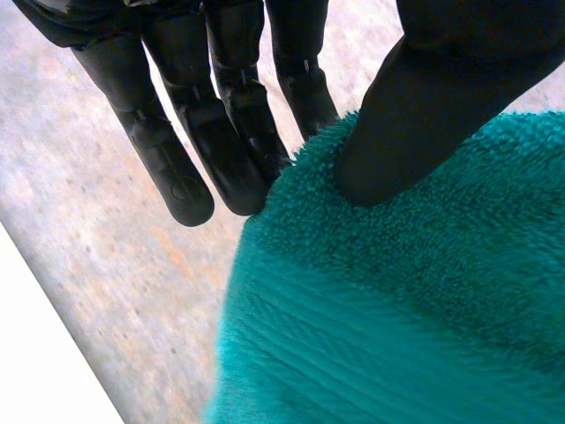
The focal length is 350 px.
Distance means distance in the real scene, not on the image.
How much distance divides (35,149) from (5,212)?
13.2 centimetres

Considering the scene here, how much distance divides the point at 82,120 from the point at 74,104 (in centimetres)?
4.2

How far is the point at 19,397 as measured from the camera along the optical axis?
1.693ft

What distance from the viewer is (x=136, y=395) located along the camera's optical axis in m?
0.563

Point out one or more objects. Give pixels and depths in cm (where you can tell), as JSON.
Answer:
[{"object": "towel", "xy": [398, 308]}, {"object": "concrete wall", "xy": [87, 248], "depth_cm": 62.4}]

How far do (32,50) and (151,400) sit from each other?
74.3 cm

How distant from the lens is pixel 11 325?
1.841ft

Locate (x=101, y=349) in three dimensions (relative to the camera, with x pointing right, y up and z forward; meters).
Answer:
(-0.308, -0.228, 0.584)

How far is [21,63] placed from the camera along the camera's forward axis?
0.723 meters

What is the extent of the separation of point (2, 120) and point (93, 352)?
50.1 centimetres

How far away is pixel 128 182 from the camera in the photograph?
25.65 inches

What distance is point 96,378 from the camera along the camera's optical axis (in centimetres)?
57.5

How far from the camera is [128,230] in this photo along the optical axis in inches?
24.77

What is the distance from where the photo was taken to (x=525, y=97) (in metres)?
0.620

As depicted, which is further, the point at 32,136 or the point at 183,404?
the point at 32,136

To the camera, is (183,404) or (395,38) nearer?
(183,404)

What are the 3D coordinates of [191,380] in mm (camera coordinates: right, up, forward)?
(-150, -268, 559)
